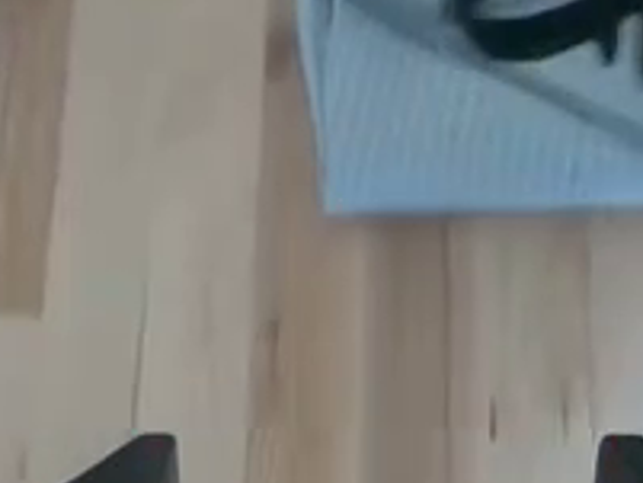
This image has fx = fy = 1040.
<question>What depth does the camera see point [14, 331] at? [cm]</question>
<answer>About 42.1 centimeters.</answer>
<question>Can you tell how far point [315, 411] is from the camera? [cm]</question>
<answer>About 39.7 centimeters.</answer>
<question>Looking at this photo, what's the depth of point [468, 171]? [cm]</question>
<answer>About 41.5 centimeters.</answer>
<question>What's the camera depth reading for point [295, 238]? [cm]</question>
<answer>About 42.0 centimeters.</answer>
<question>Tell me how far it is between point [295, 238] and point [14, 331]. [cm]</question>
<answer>About 12.1 centimeters.</answer>
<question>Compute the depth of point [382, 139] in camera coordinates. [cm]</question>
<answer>About 41.9 centimeters.</answer>
